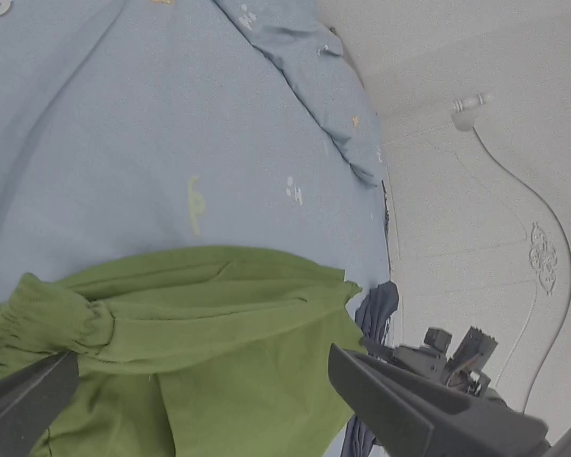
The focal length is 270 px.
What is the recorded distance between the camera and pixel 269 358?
243mm

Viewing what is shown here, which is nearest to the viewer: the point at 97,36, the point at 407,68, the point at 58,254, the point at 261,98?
the point at 58,254

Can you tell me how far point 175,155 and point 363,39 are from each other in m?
1.590

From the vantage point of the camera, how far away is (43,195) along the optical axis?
11.2 cm

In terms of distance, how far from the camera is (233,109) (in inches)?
11.87

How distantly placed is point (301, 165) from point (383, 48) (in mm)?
1421

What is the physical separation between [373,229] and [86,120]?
2.733ft

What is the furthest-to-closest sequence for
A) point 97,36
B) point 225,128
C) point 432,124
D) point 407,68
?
point 407,68 → point 432,124 → point 225,128 → point 97,36

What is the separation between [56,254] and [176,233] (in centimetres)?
9.4

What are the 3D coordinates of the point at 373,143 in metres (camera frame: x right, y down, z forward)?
(0.260, -0.238, 0.783)

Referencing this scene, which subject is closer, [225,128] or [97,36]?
[97,36]

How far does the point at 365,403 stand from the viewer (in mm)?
82

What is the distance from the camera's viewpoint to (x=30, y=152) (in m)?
0.106

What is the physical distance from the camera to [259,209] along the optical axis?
31.3 centimetres

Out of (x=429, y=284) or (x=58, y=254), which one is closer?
(x=58, y=254)

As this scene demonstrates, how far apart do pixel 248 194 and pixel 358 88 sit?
61.9 centimetres

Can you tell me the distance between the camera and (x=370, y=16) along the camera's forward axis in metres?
1.226

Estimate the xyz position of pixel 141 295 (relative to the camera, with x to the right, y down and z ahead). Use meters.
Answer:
(-0.083, 0.041, 0.144)

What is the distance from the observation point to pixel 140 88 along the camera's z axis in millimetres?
185

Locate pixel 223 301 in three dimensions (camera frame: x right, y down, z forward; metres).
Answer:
(-0.044, 0.055, 0.197)

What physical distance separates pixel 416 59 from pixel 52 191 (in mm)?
1856

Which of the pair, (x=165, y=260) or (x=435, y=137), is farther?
(x=435, y=137)

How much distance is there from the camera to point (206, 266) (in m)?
0.202
